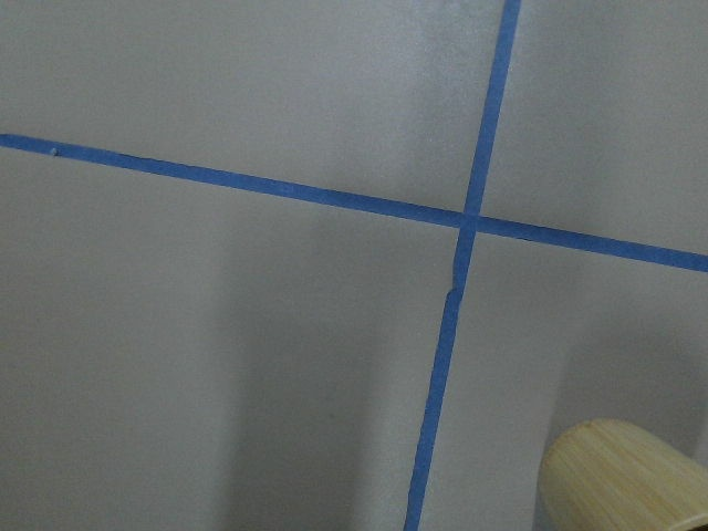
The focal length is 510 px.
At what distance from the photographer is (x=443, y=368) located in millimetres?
323

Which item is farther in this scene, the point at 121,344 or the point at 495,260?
the point at 121,344

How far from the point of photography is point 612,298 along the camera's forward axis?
314 mm

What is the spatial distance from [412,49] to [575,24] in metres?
0.10

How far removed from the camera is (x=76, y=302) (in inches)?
13.69

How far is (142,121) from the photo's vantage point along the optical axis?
34.4 cm

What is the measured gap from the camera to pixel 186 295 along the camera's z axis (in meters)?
0.34

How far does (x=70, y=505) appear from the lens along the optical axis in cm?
34.6

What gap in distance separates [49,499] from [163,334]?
140 mm

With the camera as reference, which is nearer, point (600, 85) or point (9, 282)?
point (600, 85)

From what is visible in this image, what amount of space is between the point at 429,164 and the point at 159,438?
25.4 centimetres

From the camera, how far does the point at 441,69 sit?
0.33 metres

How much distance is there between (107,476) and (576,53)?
0.41 metres

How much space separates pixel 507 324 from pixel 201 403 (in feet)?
0.67

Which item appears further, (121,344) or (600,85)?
(121,344)

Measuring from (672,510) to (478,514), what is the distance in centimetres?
13.9

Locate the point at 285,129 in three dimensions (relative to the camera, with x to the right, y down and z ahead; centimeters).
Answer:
(-4.5, -8.8, 33.5)

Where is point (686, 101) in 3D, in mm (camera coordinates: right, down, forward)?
(203, -99, 310)

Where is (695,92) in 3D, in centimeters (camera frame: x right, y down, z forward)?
(20.8, -10.5, 31.0)

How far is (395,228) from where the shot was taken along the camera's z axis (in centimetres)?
32.7

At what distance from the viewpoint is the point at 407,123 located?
0.33m
